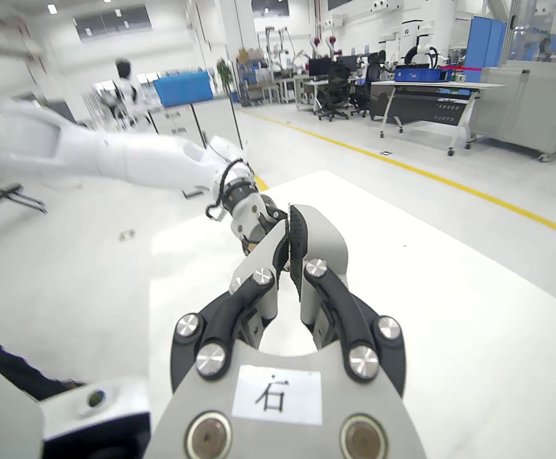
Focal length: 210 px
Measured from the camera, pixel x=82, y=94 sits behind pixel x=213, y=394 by 4.6 m.
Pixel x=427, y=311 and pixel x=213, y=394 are 0.4 m apart.
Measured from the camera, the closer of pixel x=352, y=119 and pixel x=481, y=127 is pixel x=481, y=127.
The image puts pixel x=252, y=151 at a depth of 3.7 m.
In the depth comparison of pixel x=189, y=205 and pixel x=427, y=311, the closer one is pixel x=427, y=311.
